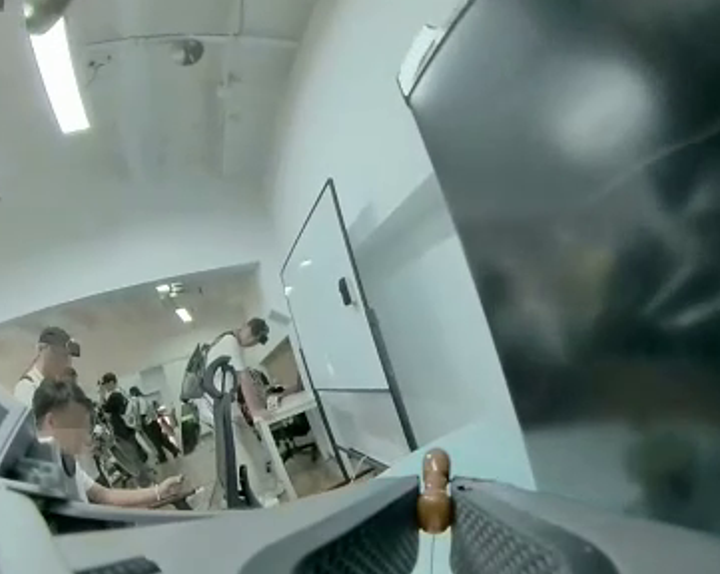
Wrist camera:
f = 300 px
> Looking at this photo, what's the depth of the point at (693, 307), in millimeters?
75 mm
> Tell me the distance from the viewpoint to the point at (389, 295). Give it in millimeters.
1543 mm
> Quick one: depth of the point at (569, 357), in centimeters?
13.6 cm
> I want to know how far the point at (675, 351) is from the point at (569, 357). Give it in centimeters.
5.8 cm
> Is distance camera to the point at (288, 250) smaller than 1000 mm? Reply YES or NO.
NO
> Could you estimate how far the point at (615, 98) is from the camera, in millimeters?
92 mm
